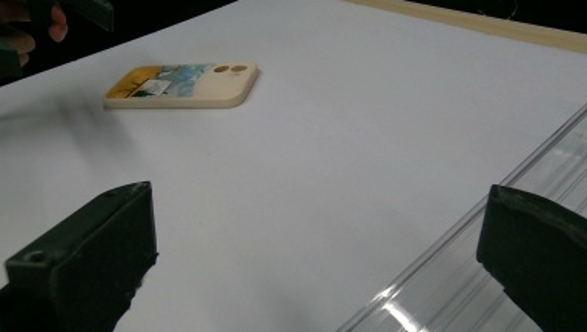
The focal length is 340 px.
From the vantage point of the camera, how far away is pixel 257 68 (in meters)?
0.370

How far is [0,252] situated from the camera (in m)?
0.238

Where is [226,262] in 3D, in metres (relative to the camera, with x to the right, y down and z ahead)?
(-0.041, 0.059, 0.205)

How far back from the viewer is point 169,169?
277 millimetres

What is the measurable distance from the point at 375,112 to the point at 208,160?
0.485 ft

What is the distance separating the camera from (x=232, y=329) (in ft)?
0.572

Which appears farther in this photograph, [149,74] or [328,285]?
[149,74]

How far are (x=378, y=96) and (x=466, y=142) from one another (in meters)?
0.089

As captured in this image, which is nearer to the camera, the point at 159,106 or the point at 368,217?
the point at 368,217

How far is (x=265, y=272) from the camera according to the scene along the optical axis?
196 millimetres

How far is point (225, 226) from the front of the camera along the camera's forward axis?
0.225 metres

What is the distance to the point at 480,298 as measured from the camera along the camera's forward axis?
0.167 m

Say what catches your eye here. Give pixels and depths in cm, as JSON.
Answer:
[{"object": "case", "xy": [183, 85], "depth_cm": 36.4}]

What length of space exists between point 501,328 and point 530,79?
0.740 ft

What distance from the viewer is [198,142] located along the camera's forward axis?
298 millimetres

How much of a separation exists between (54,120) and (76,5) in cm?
14.3

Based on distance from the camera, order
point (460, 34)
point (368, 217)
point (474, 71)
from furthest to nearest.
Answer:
point (460, 34), point (474, 71), point (368, 217)

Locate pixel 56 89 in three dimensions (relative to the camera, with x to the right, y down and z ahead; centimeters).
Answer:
(-31.6, -10.1, 43.1)
